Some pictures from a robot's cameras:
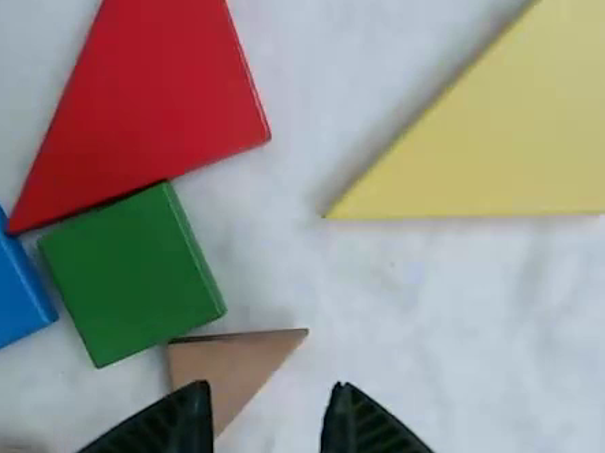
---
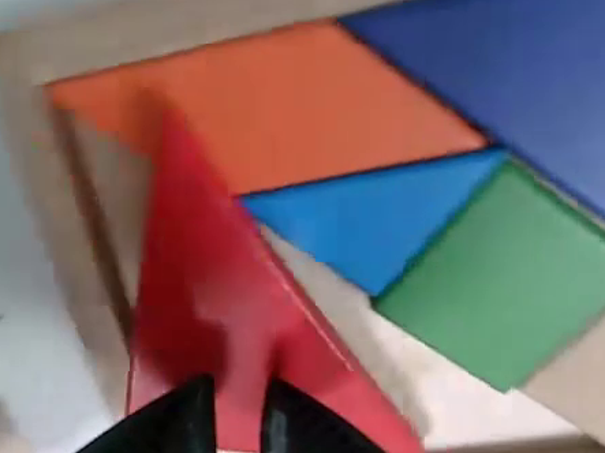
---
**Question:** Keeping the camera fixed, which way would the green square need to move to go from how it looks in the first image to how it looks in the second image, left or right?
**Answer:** right

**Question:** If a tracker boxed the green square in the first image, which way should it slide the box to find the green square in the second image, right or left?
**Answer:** right

